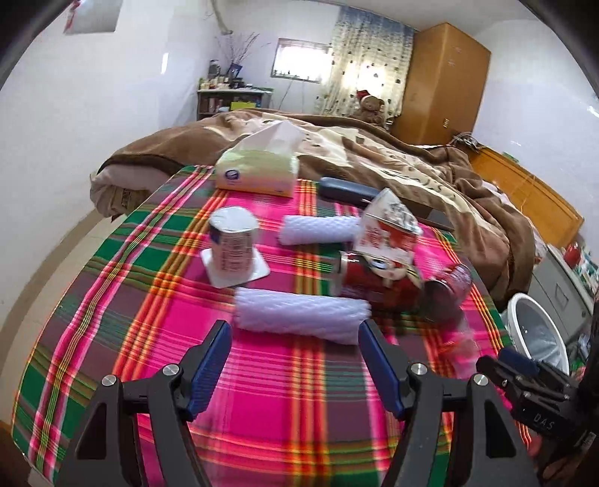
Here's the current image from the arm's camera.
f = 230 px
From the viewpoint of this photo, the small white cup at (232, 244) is 194 mm away.
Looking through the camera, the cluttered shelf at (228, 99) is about 1898 mm away.
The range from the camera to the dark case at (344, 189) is 390 mm.
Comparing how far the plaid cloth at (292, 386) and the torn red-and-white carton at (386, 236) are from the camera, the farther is the torn red-and-white carton.
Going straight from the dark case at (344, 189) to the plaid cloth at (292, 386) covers 335 mm.
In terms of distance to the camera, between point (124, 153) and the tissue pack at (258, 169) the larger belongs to point (124, 153).
